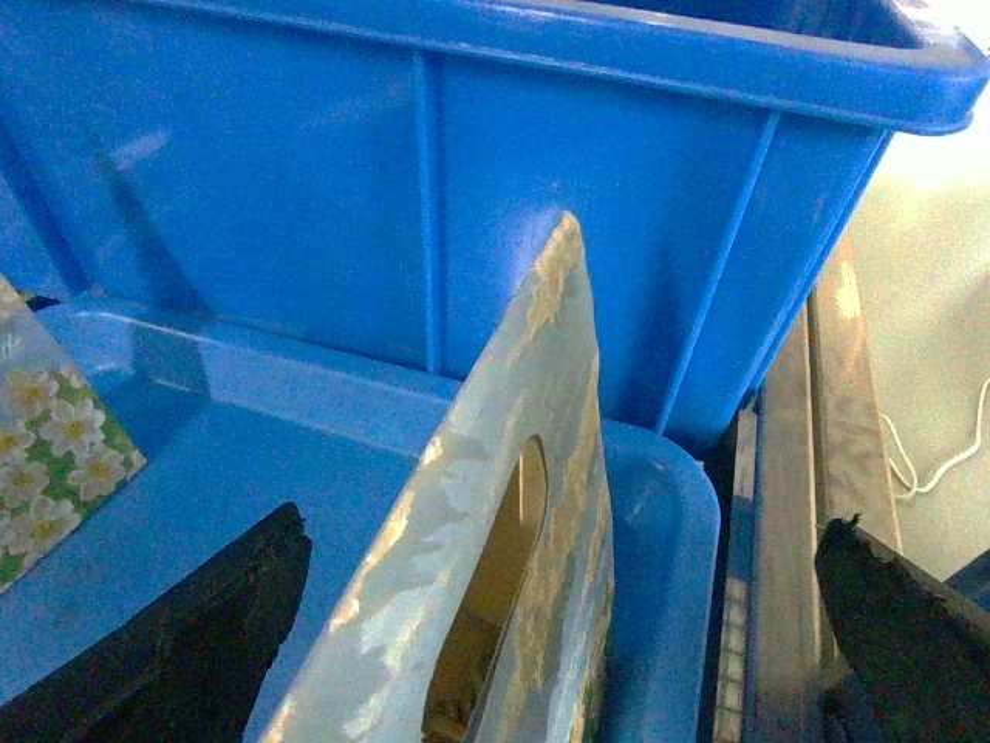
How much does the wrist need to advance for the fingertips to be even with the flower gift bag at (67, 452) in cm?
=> approx. 10.7 cm
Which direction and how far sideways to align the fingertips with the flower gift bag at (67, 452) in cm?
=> 17.4 cm left
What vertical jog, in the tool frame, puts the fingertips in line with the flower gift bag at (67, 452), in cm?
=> 6.7 cm down
